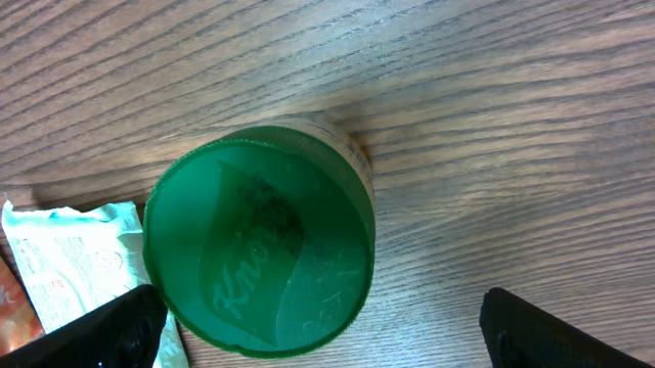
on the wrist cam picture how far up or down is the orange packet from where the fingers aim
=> 94 millimetres down
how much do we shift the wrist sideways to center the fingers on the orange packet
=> 185 millimetres to the left
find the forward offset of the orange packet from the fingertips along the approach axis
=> 73 millimetres
